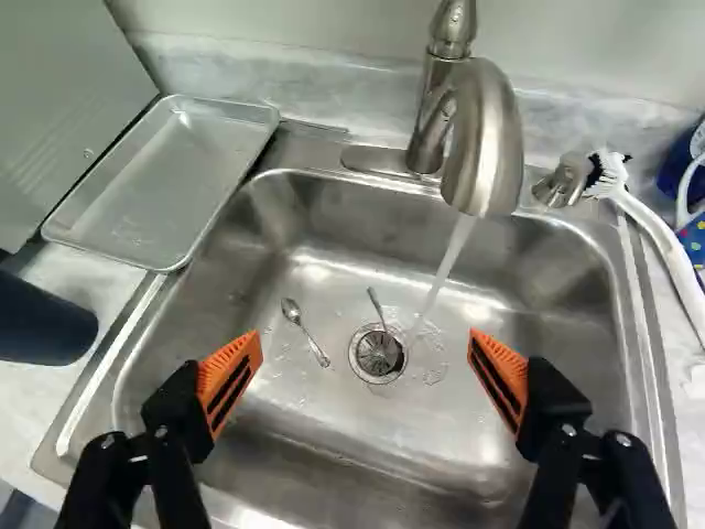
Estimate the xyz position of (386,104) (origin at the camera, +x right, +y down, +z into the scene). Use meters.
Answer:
(0.038, -0.275, 0.422)

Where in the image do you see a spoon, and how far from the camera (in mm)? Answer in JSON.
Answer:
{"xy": [292, 312], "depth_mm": 525}

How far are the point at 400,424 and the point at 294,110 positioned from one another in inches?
22.81

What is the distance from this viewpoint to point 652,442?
253mm

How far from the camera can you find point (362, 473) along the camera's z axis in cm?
39.9

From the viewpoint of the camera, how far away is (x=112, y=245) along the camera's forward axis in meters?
0.356

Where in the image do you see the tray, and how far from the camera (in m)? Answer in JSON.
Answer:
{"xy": [166, 182], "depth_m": 0.410}

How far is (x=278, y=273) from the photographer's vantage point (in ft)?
1.770

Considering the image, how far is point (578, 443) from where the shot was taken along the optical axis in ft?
0.324

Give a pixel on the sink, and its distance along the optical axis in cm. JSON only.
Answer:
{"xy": [277, 409], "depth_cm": 46.2}

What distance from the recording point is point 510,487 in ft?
1.245

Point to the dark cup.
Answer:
[39,320]

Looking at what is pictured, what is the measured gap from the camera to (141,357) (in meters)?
0.306

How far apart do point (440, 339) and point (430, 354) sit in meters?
0.034

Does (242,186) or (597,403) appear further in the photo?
(242,186)

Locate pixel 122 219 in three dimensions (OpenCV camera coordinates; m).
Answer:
(-0.348, -0.080, 0.376)

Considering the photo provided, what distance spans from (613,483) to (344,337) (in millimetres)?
447

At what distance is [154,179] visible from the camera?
1.356ft

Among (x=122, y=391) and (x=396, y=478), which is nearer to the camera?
(x=122, y=391)

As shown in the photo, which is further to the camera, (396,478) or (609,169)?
(396,478)

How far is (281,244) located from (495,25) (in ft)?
1.519
